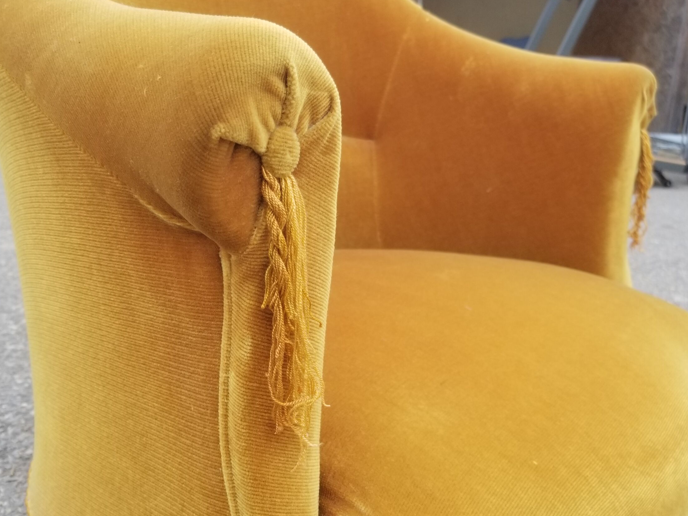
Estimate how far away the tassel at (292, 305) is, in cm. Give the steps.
Edge pixels: (285, 175), (304, 443)
Actual span: about 13.1 cm
Span in pixels = sqrt((304 - 285)^2 + (443 - 175)^2) = 269 px
Focal length: about 670 px
Distance from the camera = focal length * actual span / span in pixels = 670 * 13.1 / 269 = 32.6 cm
